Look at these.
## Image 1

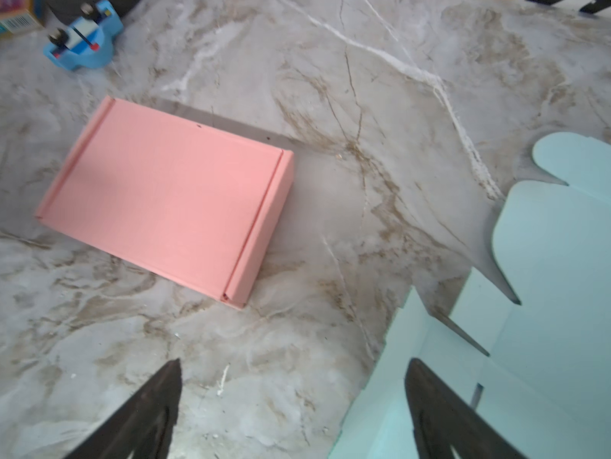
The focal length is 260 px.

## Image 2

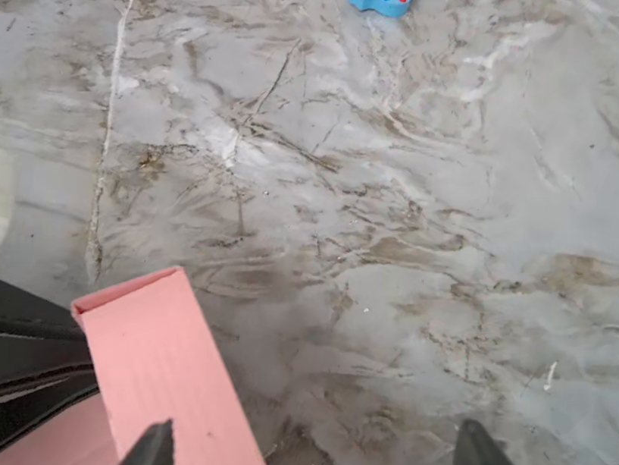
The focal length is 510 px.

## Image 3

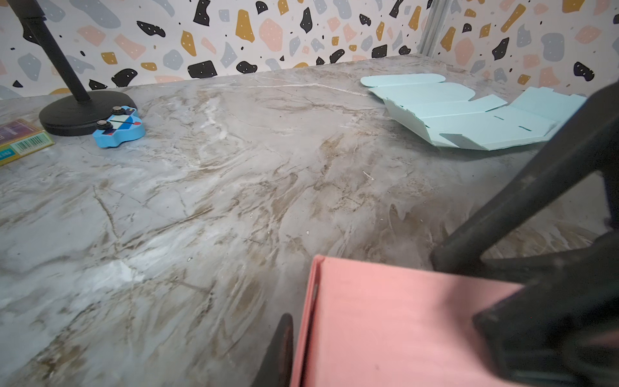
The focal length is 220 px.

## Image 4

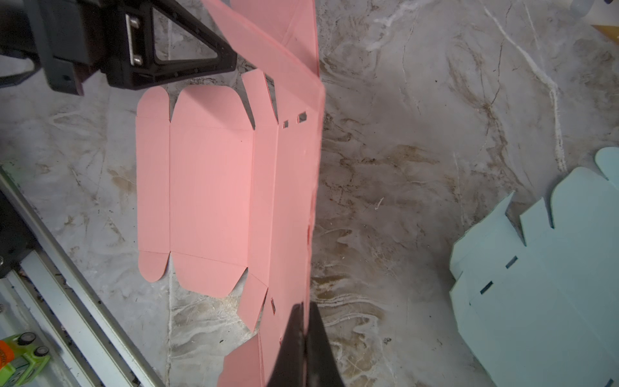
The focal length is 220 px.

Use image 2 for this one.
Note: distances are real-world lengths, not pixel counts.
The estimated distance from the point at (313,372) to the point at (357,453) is 4.5 centimetres.
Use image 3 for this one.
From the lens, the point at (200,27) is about 44.4 centimetres away.
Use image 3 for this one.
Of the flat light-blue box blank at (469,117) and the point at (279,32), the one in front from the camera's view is the flat light-blue box blank at (469,117).
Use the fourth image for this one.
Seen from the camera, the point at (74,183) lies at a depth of 27.9 centimetres.
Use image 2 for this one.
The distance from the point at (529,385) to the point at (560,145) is 18.1 centimetres.
